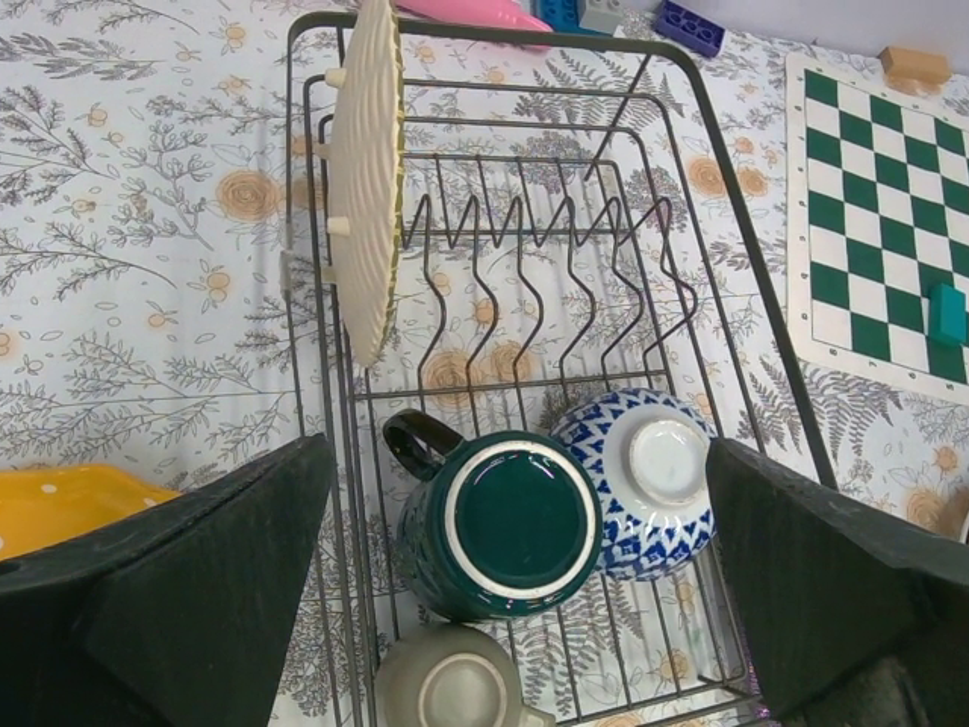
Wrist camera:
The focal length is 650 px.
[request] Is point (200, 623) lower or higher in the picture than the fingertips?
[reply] Point (200, 623) is lower in the picture.
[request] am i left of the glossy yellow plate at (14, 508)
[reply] No.
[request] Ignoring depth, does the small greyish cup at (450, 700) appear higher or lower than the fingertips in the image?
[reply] In the image, the small greyish cup at (450, 700) appears lower than the fingertips.
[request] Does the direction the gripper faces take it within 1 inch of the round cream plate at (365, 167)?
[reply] No.
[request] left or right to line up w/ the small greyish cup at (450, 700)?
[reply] Left for the small greyish cup at (450, 700).
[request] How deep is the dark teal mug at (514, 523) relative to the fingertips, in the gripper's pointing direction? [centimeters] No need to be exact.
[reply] Still 5 centimeters.
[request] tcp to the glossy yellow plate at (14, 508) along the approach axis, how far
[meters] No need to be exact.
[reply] Something like 0.07 meters.
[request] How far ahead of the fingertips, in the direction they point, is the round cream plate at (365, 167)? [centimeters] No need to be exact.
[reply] I'd say 15 centimeters.
